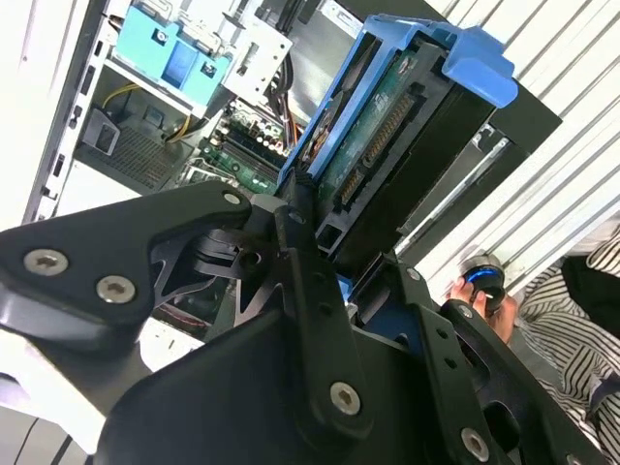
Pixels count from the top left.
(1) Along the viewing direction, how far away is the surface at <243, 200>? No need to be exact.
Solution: 11 centimetres
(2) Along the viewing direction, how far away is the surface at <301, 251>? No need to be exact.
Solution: 10 centimetres
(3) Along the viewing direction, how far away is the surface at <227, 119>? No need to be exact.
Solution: 48 centimetres
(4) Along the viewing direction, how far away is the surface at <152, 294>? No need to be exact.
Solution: 7 centimetres
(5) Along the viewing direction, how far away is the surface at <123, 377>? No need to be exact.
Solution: 6 centimetres
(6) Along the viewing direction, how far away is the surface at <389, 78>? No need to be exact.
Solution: 13 centimetres
